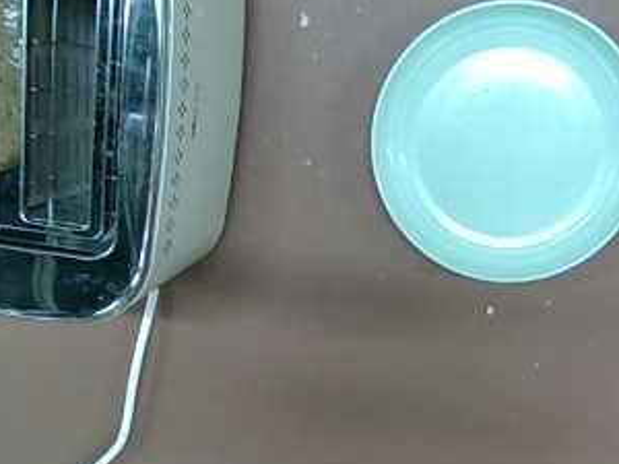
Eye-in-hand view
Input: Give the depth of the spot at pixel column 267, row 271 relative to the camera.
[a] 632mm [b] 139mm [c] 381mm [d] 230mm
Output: a
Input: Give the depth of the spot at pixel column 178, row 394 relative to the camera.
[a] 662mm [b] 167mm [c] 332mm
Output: a
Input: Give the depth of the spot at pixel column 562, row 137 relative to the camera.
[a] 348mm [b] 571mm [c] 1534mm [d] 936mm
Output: b
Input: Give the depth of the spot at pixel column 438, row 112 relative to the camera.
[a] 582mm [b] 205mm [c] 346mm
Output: a
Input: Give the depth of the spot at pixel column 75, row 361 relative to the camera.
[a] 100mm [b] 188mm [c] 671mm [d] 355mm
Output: c
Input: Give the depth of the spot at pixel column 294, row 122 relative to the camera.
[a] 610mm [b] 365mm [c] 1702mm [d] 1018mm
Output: a
